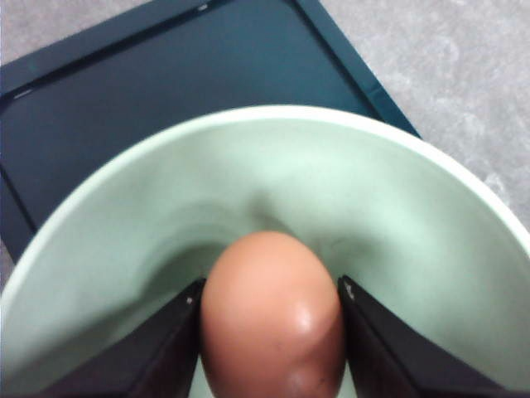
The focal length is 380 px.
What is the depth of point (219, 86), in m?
0.17
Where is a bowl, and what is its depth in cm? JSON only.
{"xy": [392, 215], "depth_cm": 12.1}
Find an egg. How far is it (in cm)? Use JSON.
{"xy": [273, 327], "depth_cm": 9.7}
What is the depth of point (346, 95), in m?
0.17
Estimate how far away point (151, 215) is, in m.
0.11
